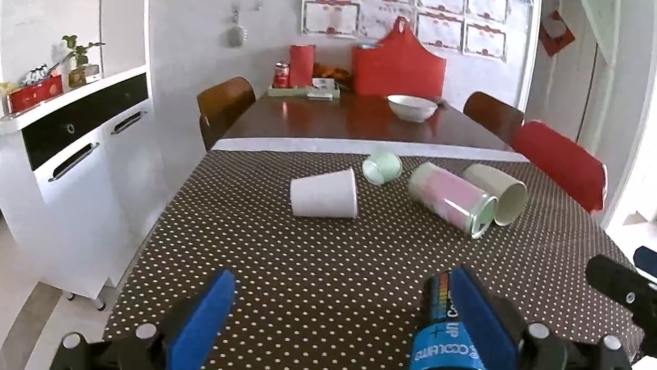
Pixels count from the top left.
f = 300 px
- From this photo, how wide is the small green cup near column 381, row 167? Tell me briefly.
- 6.8 centimeters
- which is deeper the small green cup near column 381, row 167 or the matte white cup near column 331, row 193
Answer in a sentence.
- It would be the small green cup.
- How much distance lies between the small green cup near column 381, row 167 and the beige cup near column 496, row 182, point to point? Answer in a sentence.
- It comes to 19.8 centimeters.
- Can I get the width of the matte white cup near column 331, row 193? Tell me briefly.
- Looks like 5.9 centimeters.
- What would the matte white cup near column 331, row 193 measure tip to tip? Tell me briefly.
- close to 9.1 centimeters
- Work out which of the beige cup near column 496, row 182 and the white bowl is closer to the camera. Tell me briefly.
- The beige cup.
